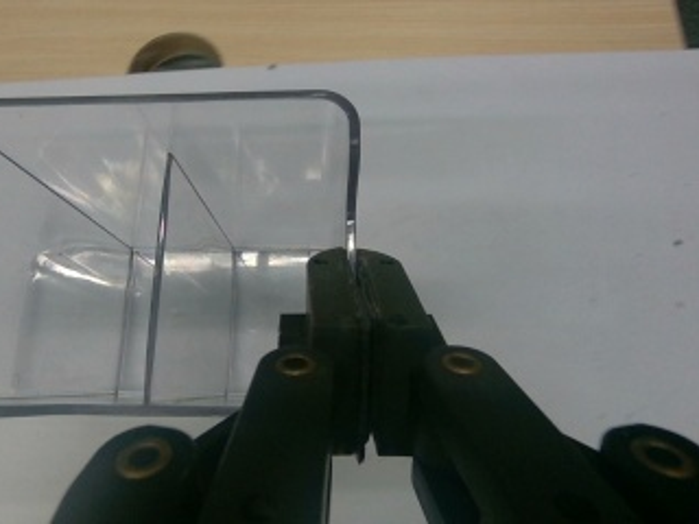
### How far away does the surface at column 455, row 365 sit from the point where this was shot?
I'd estimate 7.4cm.

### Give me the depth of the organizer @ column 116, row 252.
Approximately 17.9cm.

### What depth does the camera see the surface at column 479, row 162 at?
It's about 20.1cm away.

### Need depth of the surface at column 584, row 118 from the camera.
Depth: 20.4cm.

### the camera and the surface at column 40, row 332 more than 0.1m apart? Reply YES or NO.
YES

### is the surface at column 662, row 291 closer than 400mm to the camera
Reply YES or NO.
YES

